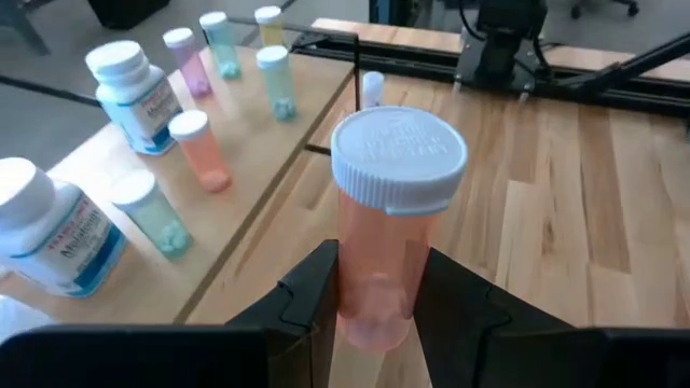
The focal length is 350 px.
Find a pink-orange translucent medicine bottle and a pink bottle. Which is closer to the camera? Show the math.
Pink-orange translucent medicine bottle: pixel (399, 150), depth ~ 6.9 cm
Pink bottle: pixel (190, 127), depth ~ 23.2 cm
Compare the depths: 6.9 < 23.2
Closer: pink-orange translucent medicine bottle
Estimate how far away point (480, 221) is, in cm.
41.9
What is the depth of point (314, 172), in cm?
48.7
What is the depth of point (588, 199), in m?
0.429
